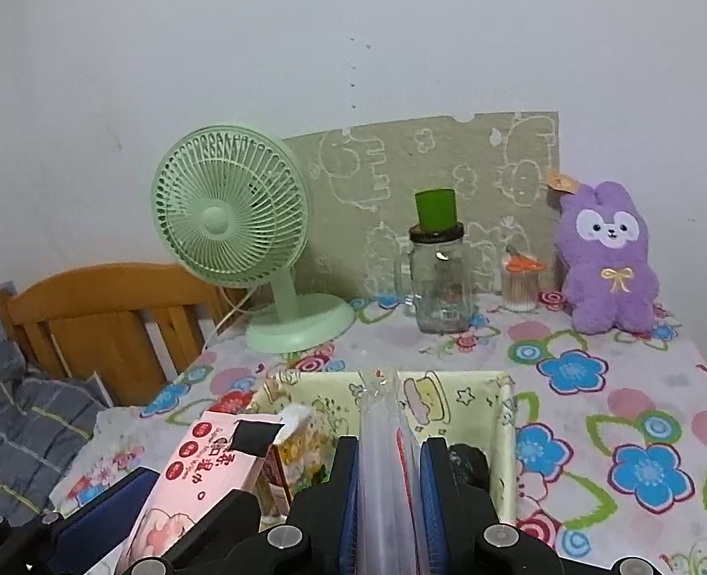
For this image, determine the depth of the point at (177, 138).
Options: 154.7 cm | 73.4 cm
73.4 cm

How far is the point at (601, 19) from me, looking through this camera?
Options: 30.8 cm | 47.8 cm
47.8 cm

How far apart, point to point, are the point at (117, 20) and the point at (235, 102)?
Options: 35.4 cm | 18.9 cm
35.4 cm

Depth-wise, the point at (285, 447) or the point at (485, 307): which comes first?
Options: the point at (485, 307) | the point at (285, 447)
the point at (285, 447)

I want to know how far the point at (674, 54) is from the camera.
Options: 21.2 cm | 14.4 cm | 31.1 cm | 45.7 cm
45.7 cm

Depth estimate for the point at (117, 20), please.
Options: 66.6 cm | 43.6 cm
66.6 cm

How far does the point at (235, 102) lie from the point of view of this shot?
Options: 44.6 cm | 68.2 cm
68.2 cm

